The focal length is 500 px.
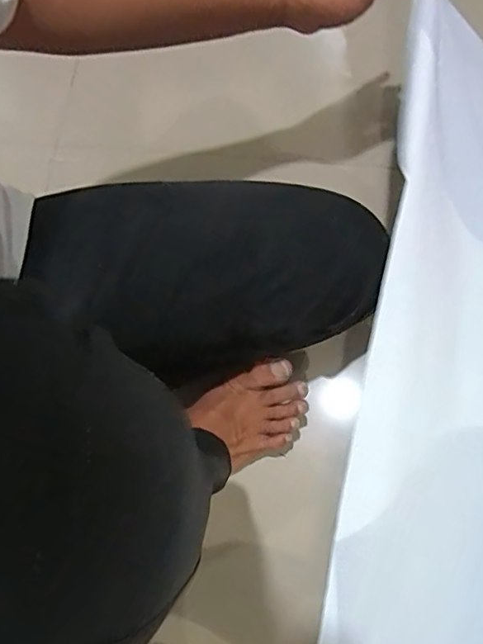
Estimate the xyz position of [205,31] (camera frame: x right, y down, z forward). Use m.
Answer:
(-0.026, -0.260, 0.509)

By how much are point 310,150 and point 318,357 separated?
0.298 metres

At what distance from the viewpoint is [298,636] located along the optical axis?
499 millimetres

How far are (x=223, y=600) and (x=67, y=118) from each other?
0.642 meters

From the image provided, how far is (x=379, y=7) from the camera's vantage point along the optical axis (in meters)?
0.701

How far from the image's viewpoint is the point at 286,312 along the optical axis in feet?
1.547

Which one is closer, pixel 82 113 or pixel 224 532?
pixel 224 532

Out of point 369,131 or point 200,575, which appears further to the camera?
point 369,131

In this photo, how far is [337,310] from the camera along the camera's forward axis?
0.473 metres

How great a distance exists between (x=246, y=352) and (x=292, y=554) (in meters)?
0.234

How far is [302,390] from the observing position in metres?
0.533

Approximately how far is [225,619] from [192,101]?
2.163 feet

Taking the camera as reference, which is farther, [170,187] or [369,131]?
[369,131]

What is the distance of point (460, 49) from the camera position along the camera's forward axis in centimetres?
52.0

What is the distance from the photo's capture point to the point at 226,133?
2.453ft

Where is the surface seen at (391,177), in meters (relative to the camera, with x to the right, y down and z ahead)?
(0.199, -0.182, 0.654)

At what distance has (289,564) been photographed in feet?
1.744

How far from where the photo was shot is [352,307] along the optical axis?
47.0cm

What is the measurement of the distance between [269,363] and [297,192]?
17.5 centimetres

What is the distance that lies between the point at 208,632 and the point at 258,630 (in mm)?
53

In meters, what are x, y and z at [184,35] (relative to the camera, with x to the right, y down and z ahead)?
(-0.044, -0.253, 0.507)
